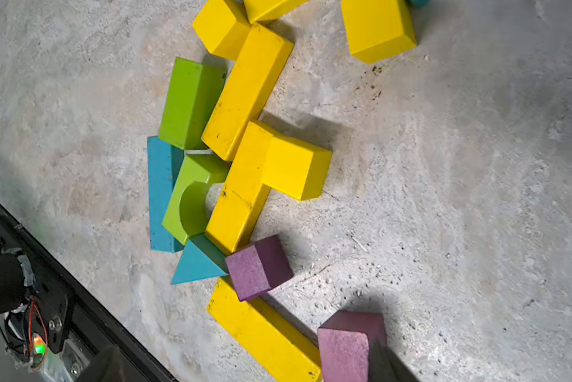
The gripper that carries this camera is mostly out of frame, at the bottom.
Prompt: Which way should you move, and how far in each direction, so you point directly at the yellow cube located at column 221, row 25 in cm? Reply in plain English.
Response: 1.2 cm to the left and 4.3 cm up, then it's aligned.

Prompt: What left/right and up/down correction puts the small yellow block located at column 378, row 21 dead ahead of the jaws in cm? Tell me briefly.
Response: I'd say 7.5 cm to the right and 5.5 cm up.

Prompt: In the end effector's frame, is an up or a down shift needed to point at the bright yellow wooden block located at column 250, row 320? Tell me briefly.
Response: The gripper should go down.

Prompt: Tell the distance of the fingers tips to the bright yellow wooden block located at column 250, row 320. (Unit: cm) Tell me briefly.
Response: 17.7 cm, roughly.

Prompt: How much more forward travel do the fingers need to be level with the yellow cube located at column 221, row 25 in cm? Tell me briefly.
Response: It's 21.1 cm.

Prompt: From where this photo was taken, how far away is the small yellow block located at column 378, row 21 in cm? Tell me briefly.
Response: Approximately 20.5 cm.

